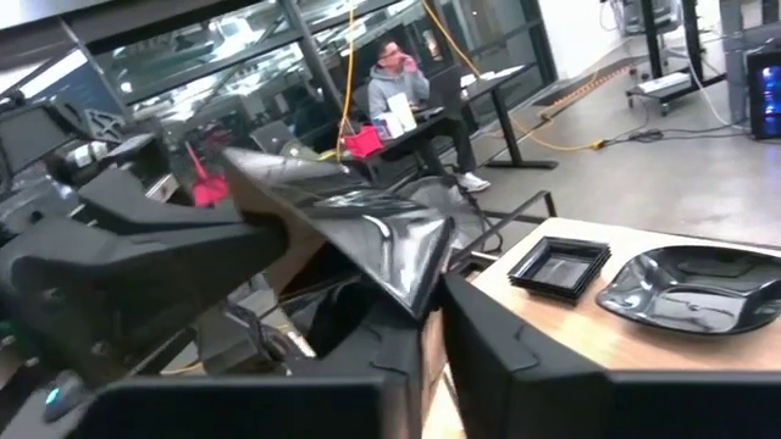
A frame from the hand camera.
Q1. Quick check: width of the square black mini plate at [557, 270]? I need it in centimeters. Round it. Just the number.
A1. 7

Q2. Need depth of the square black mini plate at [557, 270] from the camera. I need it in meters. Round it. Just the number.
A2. 0.33

